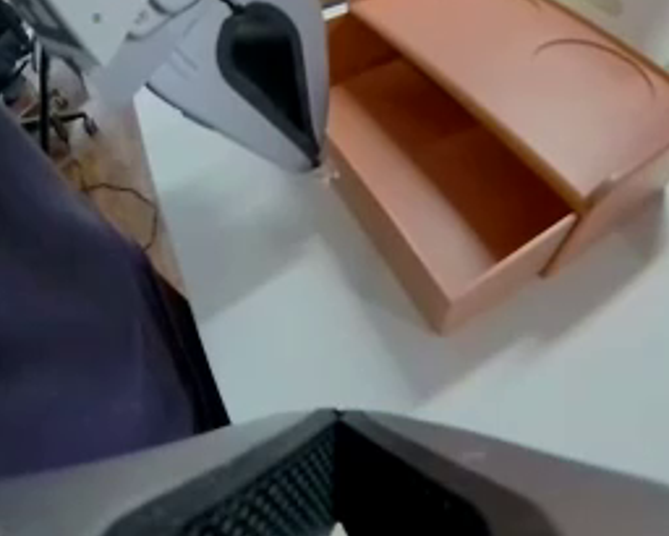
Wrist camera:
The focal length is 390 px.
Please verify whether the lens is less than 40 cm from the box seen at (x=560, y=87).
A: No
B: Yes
B
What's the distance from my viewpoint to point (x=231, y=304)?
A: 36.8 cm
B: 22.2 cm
B
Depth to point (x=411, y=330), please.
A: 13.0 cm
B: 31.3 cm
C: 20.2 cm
C
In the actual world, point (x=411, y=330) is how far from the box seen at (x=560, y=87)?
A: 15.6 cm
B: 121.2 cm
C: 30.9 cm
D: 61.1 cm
A
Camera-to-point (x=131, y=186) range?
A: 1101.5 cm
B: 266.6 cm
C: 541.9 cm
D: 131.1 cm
D
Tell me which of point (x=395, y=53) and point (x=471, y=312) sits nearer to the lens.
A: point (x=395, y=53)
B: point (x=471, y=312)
B
